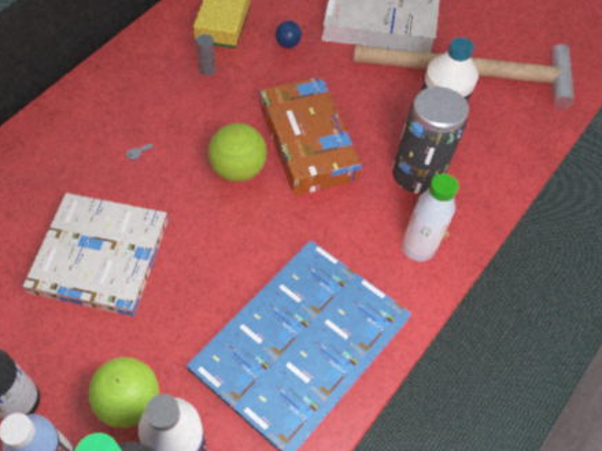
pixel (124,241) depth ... 32.5 inches.
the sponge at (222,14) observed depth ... 41.4 inches.
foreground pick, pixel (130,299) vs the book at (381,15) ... Pixel (130,299).
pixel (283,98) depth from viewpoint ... 37.6 inches.
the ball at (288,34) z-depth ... 40.7 inches.
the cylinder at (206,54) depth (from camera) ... 38.9 inches.
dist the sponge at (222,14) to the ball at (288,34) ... 4.6 inches.
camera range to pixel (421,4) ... 42.9 inches.
